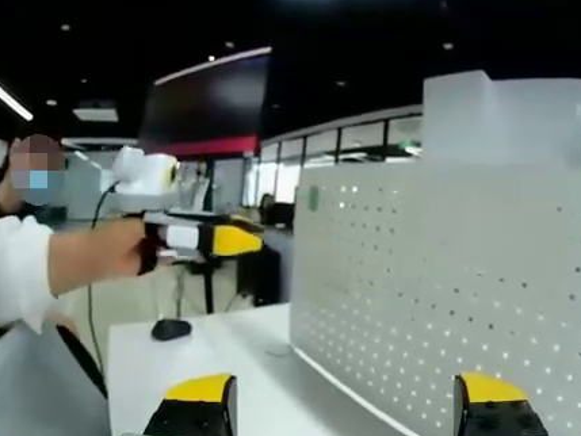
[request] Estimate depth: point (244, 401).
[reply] 38.0 cm
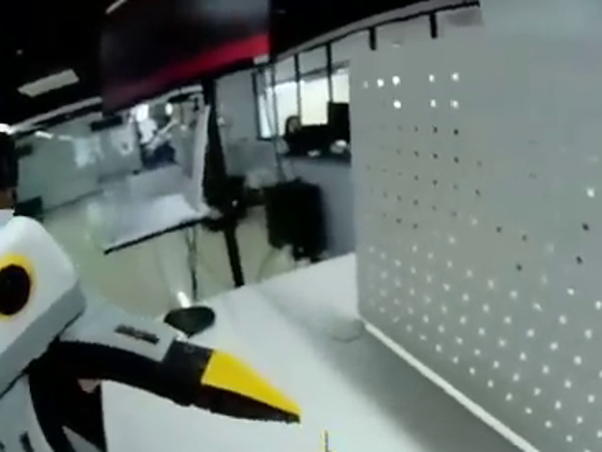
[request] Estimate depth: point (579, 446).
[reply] 18.2 cm
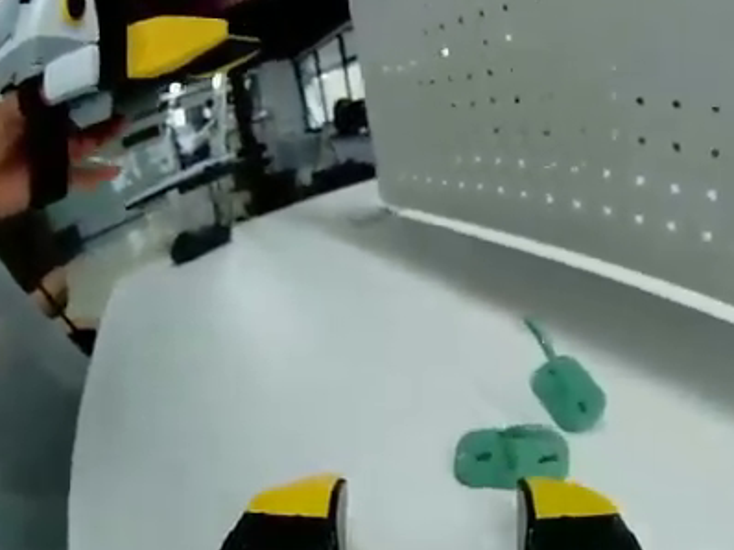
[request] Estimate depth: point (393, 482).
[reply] 14.0 cm
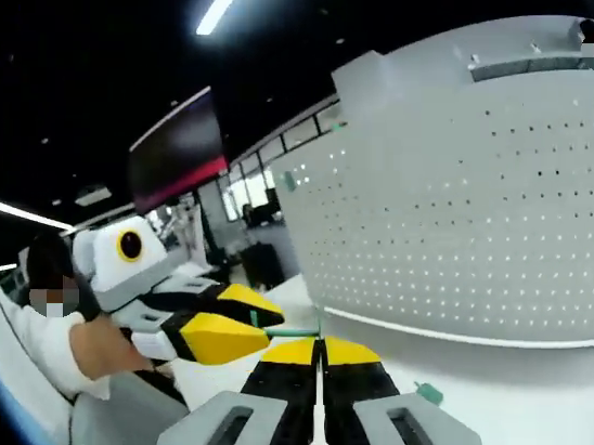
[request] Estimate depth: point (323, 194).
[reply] 41.7 cm
